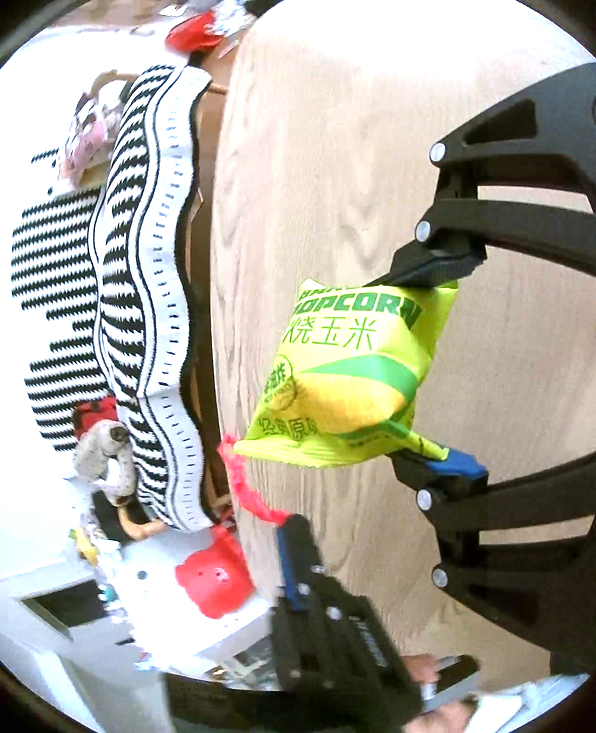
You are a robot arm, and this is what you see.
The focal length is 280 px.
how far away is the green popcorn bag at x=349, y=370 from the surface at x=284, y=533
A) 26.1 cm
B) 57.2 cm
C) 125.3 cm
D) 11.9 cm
D)
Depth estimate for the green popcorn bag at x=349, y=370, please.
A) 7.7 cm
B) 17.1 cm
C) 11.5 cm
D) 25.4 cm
A)
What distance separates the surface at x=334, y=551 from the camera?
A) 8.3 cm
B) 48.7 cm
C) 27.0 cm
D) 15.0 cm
C)
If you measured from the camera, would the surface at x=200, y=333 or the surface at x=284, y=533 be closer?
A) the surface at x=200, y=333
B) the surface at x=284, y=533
B)
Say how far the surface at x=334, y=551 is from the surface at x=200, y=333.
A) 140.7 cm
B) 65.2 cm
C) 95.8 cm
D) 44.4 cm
B)
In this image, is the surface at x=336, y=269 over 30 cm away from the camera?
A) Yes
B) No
B)
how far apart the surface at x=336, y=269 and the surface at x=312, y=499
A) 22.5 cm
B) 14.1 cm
A)
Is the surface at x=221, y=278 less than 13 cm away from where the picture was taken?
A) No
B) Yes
A)
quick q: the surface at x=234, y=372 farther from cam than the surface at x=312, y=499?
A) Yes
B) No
A)
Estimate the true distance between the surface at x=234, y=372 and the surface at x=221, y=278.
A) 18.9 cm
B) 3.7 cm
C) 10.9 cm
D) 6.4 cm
C)
